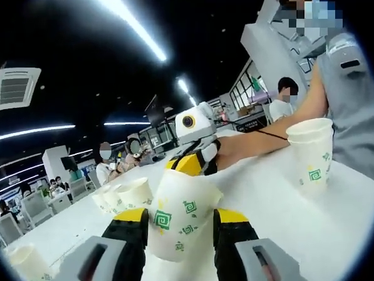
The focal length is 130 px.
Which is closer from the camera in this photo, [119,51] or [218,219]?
[218,219]

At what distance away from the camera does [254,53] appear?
7.518 ft

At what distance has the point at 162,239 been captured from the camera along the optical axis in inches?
3.77

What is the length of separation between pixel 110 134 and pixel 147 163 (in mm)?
5136

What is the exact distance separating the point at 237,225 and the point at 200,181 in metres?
0.052

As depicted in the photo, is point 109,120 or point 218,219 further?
point 109,120

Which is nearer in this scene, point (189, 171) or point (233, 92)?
point (189, 171)

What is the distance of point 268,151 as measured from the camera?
30.3 centimetres

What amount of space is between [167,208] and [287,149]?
0.335 meters

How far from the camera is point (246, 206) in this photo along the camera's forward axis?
6.45 inches

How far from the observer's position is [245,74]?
4.536 m

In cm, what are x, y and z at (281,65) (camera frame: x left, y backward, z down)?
(-167.1, -159.7, -136.5)

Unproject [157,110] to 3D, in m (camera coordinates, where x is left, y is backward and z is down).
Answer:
(0.418, -1.835, -0.437)

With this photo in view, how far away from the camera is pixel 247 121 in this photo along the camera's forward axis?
9.148ft

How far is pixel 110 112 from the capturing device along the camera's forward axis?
4048 mm

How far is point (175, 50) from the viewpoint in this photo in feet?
8.253

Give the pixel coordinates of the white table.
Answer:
(310, 237)

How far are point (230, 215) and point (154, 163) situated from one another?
40.20 inches
